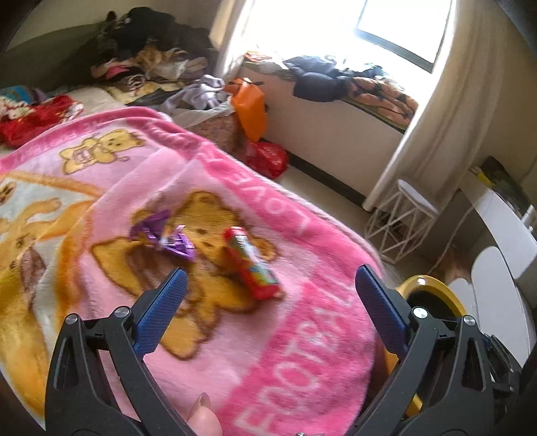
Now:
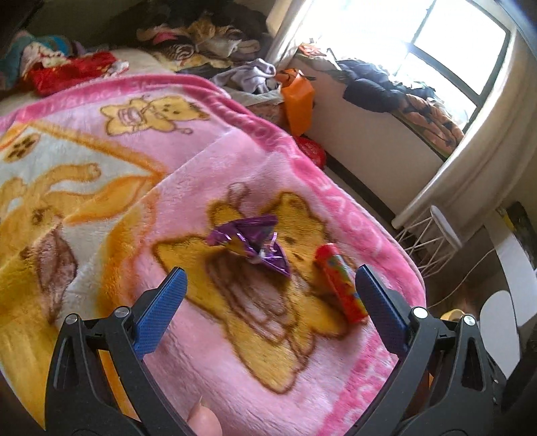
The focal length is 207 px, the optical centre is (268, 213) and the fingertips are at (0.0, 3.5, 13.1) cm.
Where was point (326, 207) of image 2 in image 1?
[240, 198]
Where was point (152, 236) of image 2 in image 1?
[90, 240]
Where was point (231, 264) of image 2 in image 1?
[145, 254]
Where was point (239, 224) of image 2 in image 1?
[147, 221]
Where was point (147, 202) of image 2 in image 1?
[86, 216]
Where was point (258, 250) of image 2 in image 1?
[159, 239]
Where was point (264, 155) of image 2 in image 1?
[184, 164]
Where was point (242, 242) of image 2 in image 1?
[146, 234]
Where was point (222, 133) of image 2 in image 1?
[151, 154]
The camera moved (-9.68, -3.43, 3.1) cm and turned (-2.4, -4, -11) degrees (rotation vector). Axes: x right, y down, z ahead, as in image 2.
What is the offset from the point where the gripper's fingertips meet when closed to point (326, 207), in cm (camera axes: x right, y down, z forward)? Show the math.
Same point in image 1: (240, 198)
Lens distortion: small
Without the rotation = (240, 198) rotated by (2.4, 4, 11) degrees = (259, 186)
Disparity in x = 259 − 326 = -67 px
Pixels from centre = 259 − 268 = -9 px
Depth = (focal length × move right − pixels from centre × move ahead) / disparity = (207 × (-9.68) − (-9) × 3.1) / (-67) = (-2003.76 − (-27.9)) / (-67) = -1975.86 / (-67) = 29.5 cm
Right of the camera ≈ 8.5 cm
Down from the camera ≈ -0.9 cm
From the fingertips = (right, down, depth) − fingertips = (8.5, -0.9, 29.5) − (0.0, 3.5, 13.1) = (8.5, -4.4, 16.4) cm
Would closing now pinch that exact spot? no
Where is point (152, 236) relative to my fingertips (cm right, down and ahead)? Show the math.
Same point in image 1: (90, 240)
Lens distortion: too large to triangulate
Depth by eye ≈ 15.6 cm
Right of the camera ≈ -9.8 cm
Down from the camera ≈ 2.0 cm
From the fingertips = (right, down, depth) − fingertips = (-9.8, 2.0, 15.6) − (0.0, 3.5, 13.1) = (-9.8, -1.5, 2.5) cm
Would closing now pinch that exact spot? no
